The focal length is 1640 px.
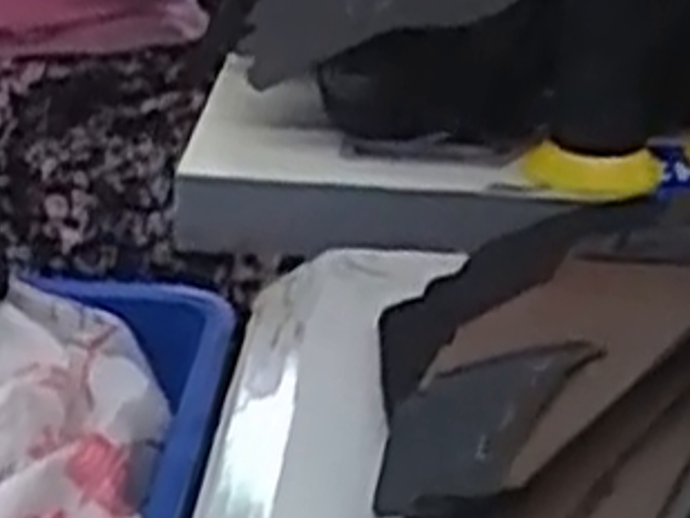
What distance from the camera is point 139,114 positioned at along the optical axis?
113.3 centimetres

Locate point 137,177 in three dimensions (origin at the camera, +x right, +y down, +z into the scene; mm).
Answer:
(-140, -54, 1118)

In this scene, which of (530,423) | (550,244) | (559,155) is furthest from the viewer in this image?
(559,155)

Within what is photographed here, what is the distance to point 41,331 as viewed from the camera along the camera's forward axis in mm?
870

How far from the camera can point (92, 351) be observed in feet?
2.92

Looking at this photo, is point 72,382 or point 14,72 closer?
point 72,382

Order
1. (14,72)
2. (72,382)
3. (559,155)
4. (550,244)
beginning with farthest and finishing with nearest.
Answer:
(14,72)
(72,382)
(559,155)
(550,244)

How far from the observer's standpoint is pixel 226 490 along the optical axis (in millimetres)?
559

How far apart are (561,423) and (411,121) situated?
275 millimetres

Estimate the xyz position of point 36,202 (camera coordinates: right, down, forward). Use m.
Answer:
(-0.207, -0.038, 1.113)

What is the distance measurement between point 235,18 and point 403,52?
0.11m

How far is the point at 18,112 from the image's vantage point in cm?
112.9

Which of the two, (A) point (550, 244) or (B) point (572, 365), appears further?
(A) point (550, 244)

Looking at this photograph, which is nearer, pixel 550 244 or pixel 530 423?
pixel 530 423

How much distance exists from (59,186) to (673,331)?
2.239 ft

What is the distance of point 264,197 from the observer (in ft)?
2.39

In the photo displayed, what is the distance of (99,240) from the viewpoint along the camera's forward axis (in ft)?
3.70

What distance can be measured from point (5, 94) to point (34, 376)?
0.35 m

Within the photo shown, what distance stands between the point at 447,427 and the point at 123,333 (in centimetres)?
42.1

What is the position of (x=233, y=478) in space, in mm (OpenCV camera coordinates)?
(-39, 76, 568)

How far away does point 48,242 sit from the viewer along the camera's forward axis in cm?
110.9

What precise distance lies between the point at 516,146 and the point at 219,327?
0.780 ft

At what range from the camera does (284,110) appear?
2.518 ft
